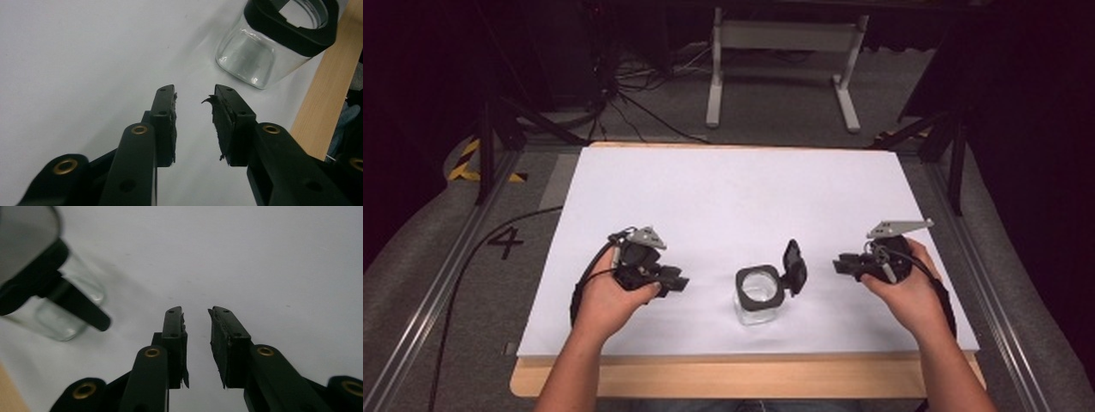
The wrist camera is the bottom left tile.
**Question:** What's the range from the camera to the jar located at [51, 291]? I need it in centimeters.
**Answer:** I'd estimate 12.0cm.

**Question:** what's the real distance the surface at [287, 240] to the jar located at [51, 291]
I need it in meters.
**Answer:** Straight line: 0.243m.

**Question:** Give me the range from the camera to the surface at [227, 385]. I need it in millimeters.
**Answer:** Maybe 79mm.

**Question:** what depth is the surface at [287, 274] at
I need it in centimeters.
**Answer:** Its depth is about 19.8cm.

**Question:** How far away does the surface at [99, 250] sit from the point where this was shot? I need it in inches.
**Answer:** The camera is 9.8in from the surface at [99, 250].

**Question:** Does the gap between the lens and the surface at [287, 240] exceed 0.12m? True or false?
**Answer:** true

